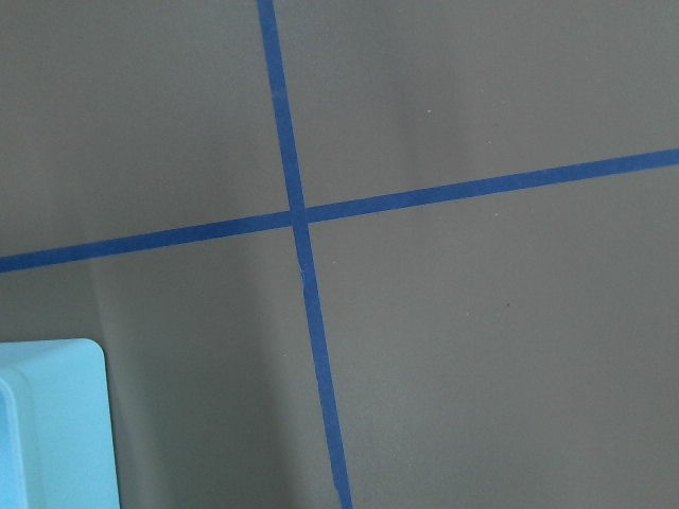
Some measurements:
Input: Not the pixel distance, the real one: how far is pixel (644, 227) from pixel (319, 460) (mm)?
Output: ~265 mm
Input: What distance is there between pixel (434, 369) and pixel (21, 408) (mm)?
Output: ~235 mm
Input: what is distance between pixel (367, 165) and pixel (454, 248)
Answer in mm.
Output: ~78 mm
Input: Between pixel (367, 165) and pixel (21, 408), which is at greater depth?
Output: pixel (367, 165)
